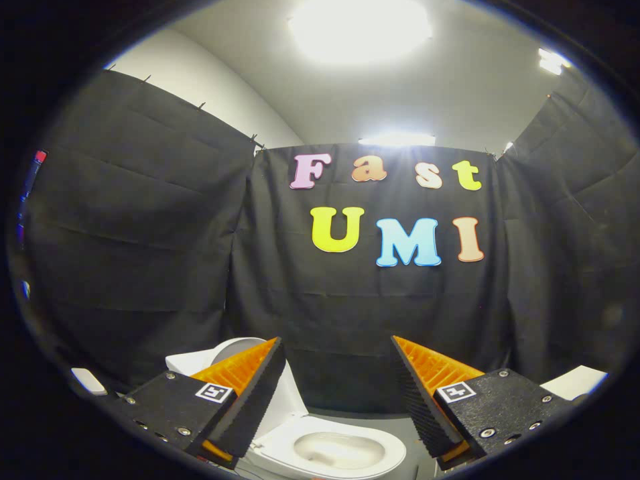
Looking at this photo, is the surface at [202, 241] farther from the camera than the surface at [296, 100]? Return JSON. -> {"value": false}
How far is the surface at [419, 330] from me, looking through this camera (feet)? Return JSON. -> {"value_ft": 3.3}
For this image, determine the depth of the surface at [254, 187]. Measure in feet. Return JSON. -> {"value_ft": 5.1}
At what distance from the camera does the surface at [228, 127] appear (feet)? Return JSON. -> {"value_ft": 4.7}
what depth is the surface at [218, 180] at
Measure in feet. Return JSON. -> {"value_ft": 4.5}
please estimate depth for the surface at [431, 225]
Measure in feet. Return JSON. -> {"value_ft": 3.9}
Q: distance between the surface at [218, 180] and the surface at [254, 187] (feet)? Return JSON. -> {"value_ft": 1.0}
